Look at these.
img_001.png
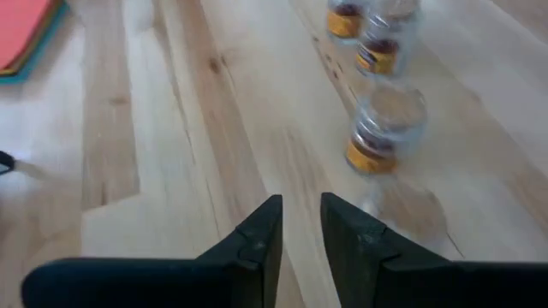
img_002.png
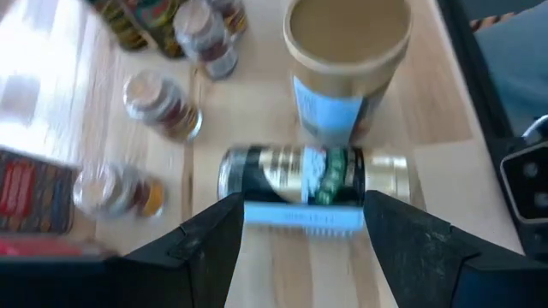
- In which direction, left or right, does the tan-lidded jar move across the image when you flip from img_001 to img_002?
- left
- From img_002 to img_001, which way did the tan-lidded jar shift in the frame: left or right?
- right
